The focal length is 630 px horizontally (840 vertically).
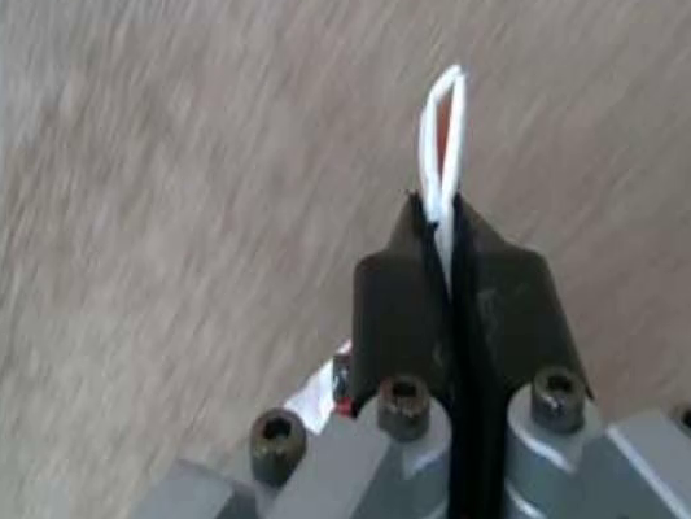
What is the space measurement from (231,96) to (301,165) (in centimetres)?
3.6

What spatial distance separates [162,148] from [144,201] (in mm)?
17

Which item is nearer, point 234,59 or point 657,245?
point 657,245

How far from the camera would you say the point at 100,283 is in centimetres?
25.6

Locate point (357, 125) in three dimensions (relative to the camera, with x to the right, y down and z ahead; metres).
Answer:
(0.004, -0.036, 0.225)

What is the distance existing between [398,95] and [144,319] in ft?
0.38

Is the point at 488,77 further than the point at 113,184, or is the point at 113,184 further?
the point at 113,184

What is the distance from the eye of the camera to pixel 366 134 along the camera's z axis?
0.22 metres

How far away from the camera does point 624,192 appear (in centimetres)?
19.5

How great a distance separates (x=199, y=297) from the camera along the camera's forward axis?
241 mm

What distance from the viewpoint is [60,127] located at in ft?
0.88

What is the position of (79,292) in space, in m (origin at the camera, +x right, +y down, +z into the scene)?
(-0.106, 0.010, 0.259)

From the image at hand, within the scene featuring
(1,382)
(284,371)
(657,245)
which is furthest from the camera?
(1,382)

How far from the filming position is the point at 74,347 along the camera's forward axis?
25.8 centimetres

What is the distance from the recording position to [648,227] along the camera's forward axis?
192 mm

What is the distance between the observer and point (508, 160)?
0.21 m

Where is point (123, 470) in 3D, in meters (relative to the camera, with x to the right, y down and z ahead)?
(-0.084, 0.060, 0.247)

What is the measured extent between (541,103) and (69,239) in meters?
0.19

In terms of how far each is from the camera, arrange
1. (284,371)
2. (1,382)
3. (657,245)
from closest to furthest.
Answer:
(657,245) → (284,371) → (1,382)

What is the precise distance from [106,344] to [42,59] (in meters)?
0.10

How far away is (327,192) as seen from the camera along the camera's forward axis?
22.7cm

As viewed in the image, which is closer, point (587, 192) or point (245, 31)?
point (587, 192)

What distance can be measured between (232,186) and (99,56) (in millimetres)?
77
